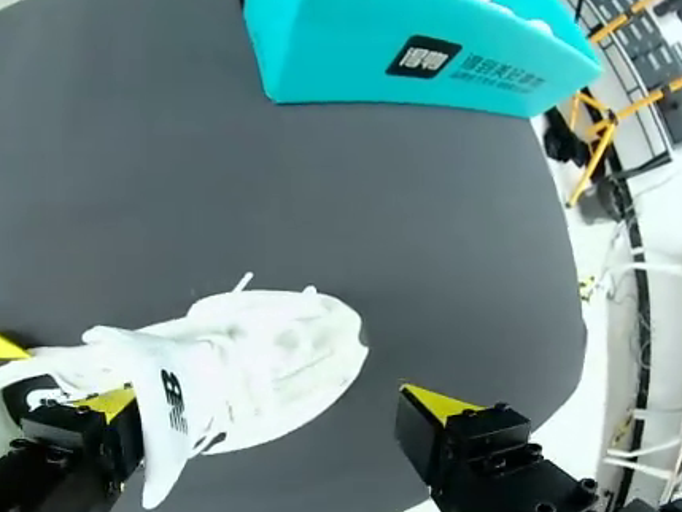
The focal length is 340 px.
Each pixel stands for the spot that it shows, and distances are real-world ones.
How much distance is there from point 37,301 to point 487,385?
43.0 cm

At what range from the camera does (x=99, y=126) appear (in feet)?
0.728

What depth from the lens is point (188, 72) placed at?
0.257 meters

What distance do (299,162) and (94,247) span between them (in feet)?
0.601

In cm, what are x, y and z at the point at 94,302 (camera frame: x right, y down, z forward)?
(-18.4, 3.5, 20.4)

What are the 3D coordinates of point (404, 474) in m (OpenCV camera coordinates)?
(0.070, 0.205, 0.270)

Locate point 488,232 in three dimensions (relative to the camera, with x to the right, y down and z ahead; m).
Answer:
(0.162, -0.026, 0.343)

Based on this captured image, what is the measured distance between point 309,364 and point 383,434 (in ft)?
0.419

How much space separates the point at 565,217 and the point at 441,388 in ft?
1.041

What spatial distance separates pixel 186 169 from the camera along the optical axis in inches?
9.63

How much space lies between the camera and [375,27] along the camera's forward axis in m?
0.205

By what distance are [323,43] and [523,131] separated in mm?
335

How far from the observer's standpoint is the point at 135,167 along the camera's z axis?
0.230m

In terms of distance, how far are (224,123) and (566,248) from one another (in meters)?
0.454

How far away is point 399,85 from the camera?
29.3 cm

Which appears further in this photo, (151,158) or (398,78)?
(398,78)

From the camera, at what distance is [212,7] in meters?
0.277

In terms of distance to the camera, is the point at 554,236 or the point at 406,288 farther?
the point at 554,236

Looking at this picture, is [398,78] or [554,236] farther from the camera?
[554,236]

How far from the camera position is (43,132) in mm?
201

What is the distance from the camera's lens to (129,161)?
228 mm
